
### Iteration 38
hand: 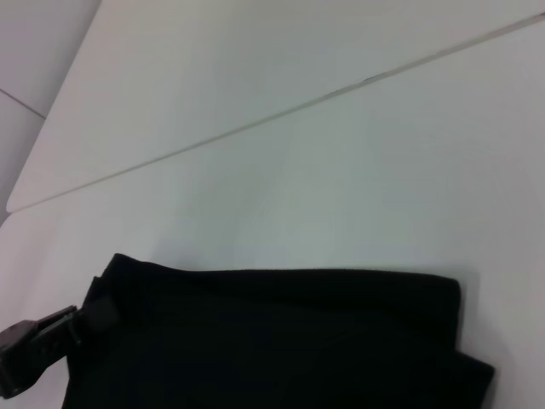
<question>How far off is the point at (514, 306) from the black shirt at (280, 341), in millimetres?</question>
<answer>My estimate is 123 millimetres.</answer>

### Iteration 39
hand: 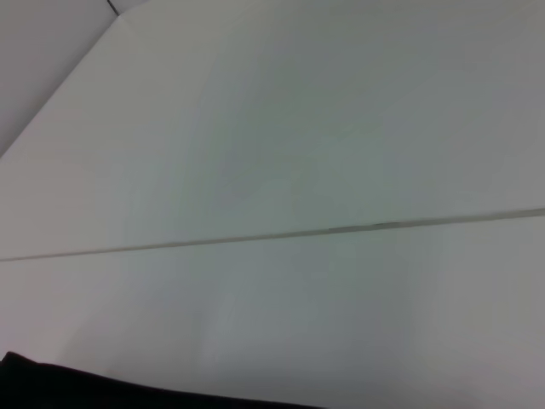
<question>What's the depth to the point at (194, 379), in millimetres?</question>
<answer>Looks like 322 millimetres.</answer>
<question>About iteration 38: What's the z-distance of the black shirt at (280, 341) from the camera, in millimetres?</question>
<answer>Estimated at 288 millimetres.</answer>

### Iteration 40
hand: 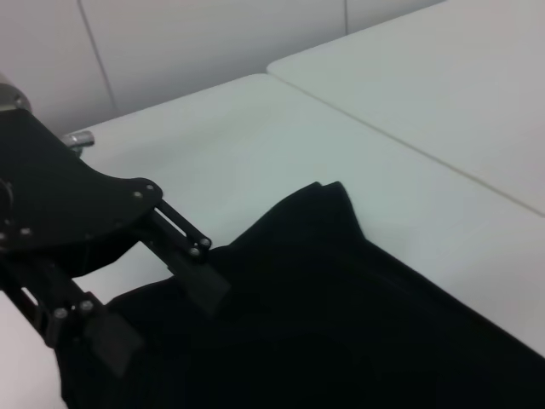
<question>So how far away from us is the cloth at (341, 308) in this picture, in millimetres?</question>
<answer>I'd estimate 365 millimetres.</answer>
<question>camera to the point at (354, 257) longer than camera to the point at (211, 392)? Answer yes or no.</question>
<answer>yes</answer>
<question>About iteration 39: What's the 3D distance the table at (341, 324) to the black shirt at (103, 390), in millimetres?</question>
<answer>I'd say 162 millimetres.</answer>
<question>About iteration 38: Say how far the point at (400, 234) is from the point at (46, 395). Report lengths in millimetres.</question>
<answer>That's roughly 333 millimetres.</answer>
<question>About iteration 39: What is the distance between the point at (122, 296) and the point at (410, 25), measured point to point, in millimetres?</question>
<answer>Somewhere around 357 millimetres.</answer>
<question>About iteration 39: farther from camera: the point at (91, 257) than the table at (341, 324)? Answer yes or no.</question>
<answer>yes</answer>
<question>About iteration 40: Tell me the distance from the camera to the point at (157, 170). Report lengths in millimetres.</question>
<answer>Around 578 millimetres.</answer>
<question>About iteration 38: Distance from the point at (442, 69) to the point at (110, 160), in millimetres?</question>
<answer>Somewhere around 391 millimetres.</answer>
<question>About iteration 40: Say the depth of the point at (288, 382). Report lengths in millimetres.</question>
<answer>That's 322 millimetres.</answer>
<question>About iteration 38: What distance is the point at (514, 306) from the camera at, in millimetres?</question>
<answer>Somewhere near 224 millimetres.</answer>
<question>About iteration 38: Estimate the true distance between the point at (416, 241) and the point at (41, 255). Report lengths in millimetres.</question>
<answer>Somewhere around 460 millimetres.</answer>
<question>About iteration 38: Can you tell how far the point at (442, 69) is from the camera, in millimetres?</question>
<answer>Close to 317 millimetres.</answer>
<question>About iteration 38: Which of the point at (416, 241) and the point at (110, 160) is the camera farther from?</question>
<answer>It would be the point at (110, 160).</answer>
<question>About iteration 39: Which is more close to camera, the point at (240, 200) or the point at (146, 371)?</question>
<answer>Closer: the point at (146, 371)</answer>
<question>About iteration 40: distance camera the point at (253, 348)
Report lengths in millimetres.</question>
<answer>Somewhere near 347 millimetres.</answer>
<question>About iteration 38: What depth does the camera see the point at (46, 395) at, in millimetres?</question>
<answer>The depth is 433 millimetres.</answer>
